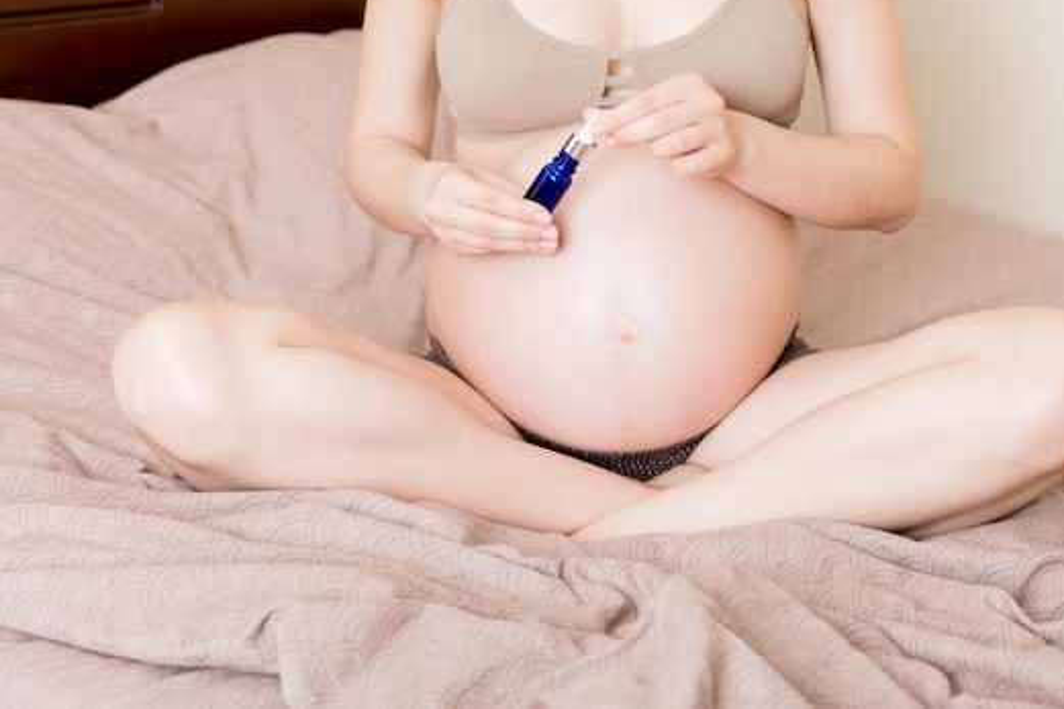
Range to the patterned underwear near <627, 460> in m? A rough figure will do.

Somewhere near 2.1 m.

What distance is the spot at <632, 188> from the camera at in m? A rough figure will do.

Its depth is about 2.1 m.

Estimate the true distance between the spot at <632, 188> and the serum bottle near <560, 170>. In m, please. A rough figure will do.

That's roughly 0.1 m.

Determine whether the serum bottle near <560, 170> is located at a distance greater than 4.2 m from the camera. True or false?

false

Estimate the camera's range to the spot at <5, 403>. In m, please. A rough figure will do.

Approximately 2.2 m.

Does the gap between the lens and the spot at <709, 54> exceed 5 m? True or false?

false

